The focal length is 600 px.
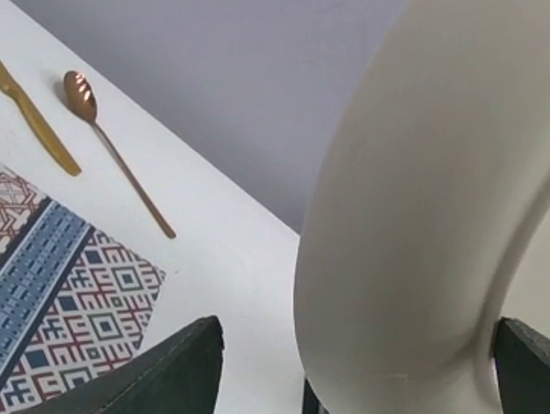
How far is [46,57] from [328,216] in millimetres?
650

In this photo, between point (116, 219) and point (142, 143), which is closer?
point (116, 219)

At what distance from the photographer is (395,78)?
120 millimetres

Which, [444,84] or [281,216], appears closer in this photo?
[444,84]

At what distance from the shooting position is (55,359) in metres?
0.466

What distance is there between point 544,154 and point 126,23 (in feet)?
2.403

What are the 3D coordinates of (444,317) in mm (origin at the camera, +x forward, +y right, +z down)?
(130, 38, 25)

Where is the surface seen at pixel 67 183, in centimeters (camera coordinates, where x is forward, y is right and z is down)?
(60.0, -19.3, -2.1)

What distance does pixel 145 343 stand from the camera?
1.759 feet

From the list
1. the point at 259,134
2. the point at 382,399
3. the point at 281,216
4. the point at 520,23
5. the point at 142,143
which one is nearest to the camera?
the point at 520,23

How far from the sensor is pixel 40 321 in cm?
47.9

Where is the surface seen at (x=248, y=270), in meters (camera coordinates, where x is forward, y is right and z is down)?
(0.716, -0.030, 0.075)

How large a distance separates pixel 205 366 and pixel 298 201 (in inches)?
29.83

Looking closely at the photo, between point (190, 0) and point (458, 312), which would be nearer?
point (458, 312)

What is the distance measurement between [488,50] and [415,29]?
16mm

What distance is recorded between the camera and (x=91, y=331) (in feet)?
1.665

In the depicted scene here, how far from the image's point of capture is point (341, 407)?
15.7 centimetres

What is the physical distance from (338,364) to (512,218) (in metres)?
0.056

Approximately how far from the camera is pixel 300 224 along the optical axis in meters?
0.910

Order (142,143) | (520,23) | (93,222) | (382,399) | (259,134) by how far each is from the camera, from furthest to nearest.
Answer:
(259,134), (142,143), (93,222), (382,399), (520,23)

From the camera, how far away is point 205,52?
0.789 m

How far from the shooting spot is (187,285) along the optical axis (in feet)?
2.053
